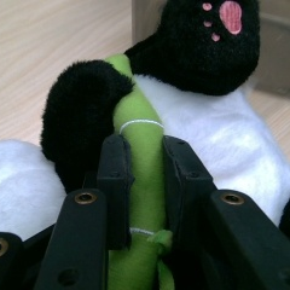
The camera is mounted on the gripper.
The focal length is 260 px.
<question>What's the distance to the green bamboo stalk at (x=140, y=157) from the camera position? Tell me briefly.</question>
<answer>The green bamboo stalk at (x=140, y=157) sits 105 millimetres from the camera.</answer>
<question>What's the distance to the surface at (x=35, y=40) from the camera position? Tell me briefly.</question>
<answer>The surface at (x=35, y=40) sits 290 millimetres from the camera.</answer>
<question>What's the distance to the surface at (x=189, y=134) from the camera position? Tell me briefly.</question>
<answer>The surface at (x=189, y=134) sits 132 millimetres from the camera.</answer>
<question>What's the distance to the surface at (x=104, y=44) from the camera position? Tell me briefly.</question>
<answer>The surface at (x=104, y=44) sits 297 millimetres from the camera.</answer>
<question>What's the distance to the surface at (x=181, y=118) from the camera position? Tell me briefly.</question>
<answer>The surface at (x=181, y=118) sits 140 millimetres from the camera.</answer>
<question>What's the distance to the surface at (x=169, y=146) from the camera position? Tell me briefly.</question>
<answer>The surface at (x=169, y=146) sits 99 millimetres from the camera.</answer>
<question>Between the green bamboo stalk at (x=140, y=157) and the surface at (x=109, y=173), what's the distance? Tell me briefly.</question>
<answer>Straight-line distance, the green bamboo stalk at (x=140, y=157) to the surface at (x=109, y=173): 29 millimetres.</answer>
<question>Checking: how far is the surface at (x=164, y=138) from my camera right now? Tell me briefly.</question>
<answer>The surface at (x=164, y=138) is at a depth of 112 millimetres.</answer>
